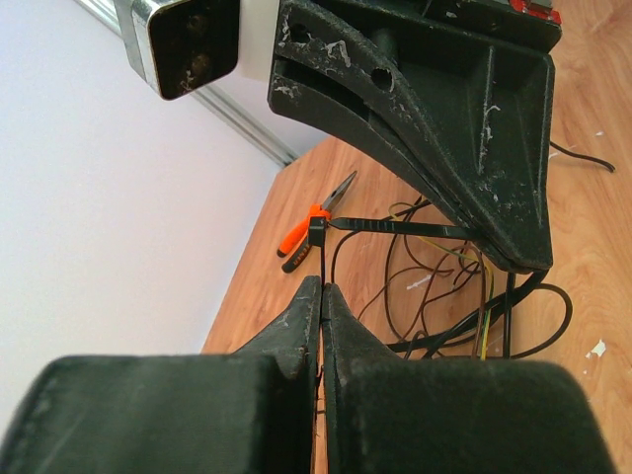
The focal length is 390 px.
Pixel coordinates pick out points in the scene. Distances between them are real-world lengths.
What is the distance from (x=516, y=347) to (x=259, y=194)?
0.637 metres

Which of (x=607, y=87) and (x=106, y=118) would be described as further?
(x=106, y=118)

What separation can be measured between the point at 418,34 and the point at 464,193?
0.059 meters

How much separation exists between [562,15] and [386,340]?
1.205 ft

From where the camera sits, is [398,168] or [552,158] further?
[552,158]

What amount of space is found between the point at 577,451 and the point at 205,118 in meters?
0.824

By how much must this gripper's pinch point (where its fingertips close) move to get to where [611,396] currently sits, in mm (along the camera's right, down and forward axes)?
(142, 58, 37)

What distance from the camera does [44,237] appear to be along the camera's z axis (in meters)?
0.523

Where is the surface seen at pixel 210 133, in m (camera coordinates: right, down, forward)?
(-0.222, -0.213, 0.768)

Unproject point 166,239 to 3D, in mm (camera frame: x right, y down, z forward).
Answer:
(-258, -2, 637)

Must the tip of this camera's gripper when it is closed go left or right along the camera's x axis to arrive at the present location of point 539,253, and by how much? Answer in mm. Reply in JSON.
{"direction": "right", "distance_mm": 71}

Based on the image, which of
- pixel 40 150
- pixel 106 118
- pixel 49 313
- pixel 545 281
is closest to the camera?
pixel 545 281

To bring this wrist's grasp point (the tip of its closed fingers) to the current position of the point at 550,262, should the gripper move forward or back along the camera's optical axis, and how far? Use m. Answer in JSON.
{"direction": "back", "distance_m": 0.025}

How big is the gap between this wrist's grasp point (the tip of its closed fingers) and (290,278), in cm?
36.4

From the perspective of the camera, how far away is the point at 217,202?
0.726m

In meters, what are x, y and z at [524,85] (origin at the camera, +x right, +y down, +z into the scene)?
(0.077, -0.059, 0.144)

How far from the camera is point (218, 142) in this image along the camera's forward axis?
2.538ft

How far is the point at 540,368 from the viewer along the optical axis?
0.113 ft

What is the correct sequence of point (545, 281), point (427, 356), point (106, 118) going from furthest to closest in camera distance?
point (106, 118)
point (427, 356)
point (545, 281)

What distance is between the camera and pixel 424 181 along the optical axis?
140mm

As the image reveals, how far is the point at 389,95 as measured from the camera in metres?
0.131

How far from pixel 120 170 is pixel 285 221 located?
28.1 cm

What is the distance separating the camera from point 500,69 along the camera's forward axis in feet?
0.467

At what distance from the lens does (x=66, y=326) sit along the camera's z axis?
50.9 centimetres

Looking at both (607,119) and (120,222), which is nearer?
(607,119)

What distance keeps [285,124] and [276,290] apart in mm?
422

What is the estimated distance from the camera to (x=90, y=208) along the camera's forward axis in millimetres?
575
